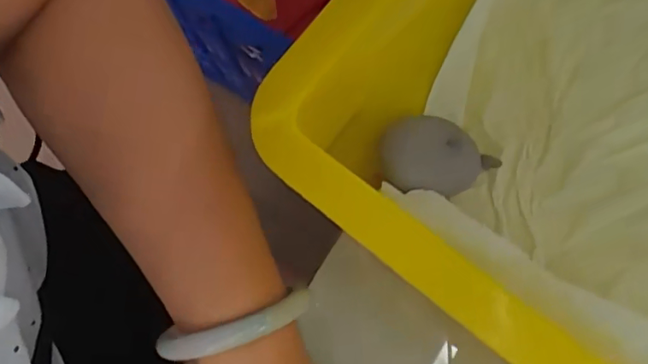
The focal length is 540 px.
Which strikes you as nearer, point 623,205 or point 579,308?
point 579,308

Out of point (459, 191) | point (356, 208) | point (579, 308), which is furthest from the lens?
point (459, 191)

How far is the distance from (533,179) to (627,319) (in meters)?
0.078

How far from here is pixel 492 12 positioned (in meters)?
0.286

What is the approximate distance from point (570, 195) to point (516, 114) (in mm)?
49

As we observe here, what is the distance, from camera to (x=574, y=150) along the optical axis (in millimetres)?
275

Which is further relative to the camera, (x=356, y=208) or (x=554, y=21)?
(x=554, y=21)

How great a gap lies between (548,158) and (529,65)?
50mm

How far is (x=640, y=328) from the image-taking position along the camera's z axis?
0.224 m

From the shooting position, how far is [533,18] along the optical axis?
289 millimetres

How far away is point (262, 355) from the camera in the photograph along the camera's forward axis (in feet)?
0.672

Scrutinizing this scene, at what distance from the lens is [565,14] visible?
0.958 feet

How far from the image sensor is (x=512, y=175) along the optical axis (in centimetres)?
27.2

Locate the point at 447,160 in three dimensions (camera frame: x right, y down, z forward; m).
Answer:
(0.058, -0.010, 0.252)

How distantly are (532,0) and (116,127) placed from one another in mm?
222

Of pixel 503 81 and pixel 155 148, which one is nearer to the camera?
pixel 155 148

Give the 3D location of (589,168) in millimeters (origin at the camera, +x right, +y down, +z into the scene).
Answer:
(134, -7, 273)

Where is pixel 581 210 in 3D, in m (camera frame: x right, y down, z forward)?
(0.129, 0.014, 0.270)

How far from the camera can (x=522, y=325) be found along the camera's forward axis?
18.3 cm

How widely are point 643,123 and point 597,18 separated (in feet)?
0.202

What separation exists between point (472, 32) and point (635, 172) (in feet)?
0.357

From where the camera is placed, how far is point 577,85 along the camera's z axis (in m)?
0.281

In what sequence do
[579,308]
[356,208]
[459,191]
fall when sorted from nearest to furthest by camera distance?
[356,208] < [579,308] < [459,191]
